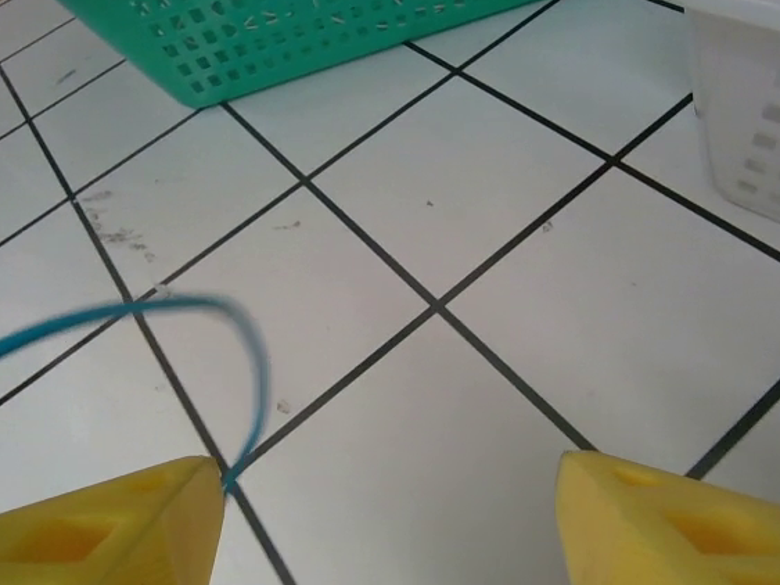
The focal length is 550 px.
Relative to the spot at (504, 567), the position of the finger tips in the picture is higher.
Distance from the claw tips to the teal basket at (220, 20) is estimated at 24.5 centimetres.
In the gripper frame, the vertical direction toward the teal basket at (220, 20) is up.
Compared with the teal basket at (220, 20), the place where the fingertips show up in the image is lower.
